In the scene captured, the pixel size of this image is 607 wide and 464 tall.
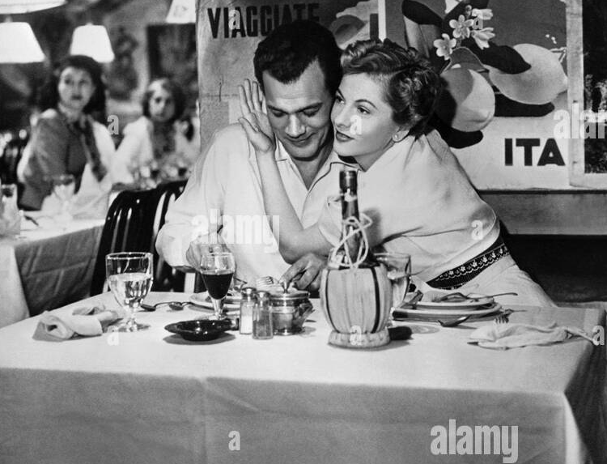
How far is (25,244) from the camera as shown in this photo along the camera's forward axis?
121 inches

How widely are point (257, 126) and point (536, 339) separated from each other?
1.19m

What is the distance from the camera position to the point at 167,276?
328cm

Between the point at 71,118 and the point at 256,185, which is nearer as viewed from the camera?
the point at 256,185

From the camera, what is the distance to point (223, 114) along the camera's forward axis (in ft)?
9.74

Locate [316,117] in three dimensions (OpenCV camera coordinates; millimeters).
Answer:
(32, -278, 2602)

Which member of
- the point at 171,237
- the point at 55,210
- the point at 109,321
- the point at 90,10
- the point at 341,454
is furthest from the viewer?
the point at 90,10

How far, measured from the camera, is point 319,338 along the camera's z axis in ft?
5.47

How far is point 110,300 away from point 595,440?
907 mm

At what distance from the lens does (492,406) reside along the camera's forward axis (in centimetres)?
136

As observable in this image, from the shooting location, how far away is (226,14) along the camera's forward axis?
2.92 metres

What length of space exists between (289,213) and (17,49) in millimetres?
3127

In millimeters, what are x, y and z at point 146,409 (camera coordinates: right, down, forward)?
(-224, 252, 1489)

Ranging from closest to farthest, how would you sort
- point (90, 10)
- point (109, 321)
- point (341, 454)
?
point (341, 454)
point (109, 321)
point (90, 10)

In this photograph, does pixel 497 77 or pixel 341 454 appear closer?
pixel 341 454

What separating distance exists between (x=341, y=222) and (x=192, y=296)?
0.53 m

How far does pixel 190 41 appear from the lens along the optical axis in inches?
241

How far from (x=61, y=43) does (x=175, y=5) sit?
2.36 feet

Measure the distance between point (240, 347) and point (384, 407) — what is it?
29 centimetres

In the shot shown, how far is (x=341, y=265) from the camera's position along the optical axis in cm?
159

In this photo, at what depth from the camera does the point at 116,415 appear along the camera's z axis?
1.50m

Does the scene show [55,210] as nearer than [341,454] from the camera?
No

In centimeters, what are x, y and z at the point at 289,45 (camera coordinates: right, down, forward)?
(-3, -45, 256)
